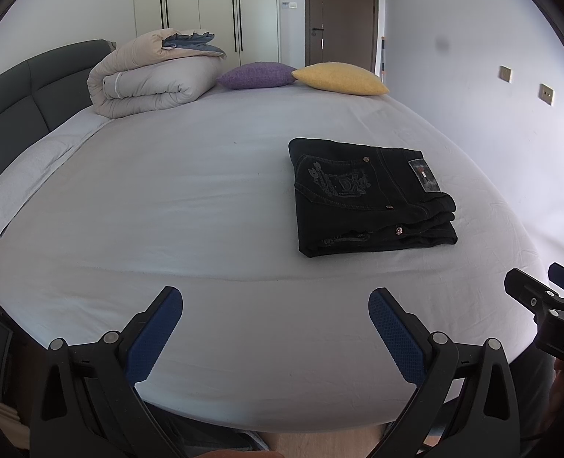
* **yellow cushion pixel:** x=338, y=78
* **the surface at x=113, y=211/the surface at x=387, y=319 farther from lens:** The surface at x=113, y=211.
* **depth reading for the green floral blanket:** Not visible.
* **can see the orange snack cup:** Nope.
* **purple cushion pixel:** x=258, y=75
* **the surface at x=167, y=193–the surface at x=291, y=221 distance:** 23.4 cm.
